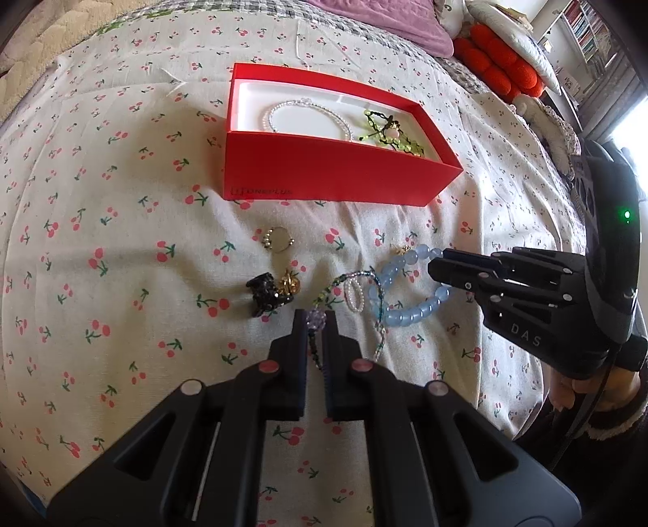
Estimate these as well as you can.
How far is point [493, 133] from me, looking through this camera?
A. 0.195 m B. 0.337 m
B. 0.337 m
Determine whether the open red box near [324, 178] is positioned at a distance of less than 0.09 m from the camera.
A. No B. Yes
A. No
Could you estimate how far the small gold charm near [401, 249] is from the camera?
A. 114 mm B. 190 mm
B. 190 mm
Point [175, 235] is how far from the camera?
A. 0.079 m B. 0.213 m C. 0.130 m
C. 0.130 m
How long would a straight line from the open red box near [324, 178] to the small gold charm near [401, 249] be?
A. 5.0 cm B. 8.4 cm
B. 8.4 cm
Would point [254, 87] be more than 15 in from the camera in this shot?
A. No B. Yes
A. No
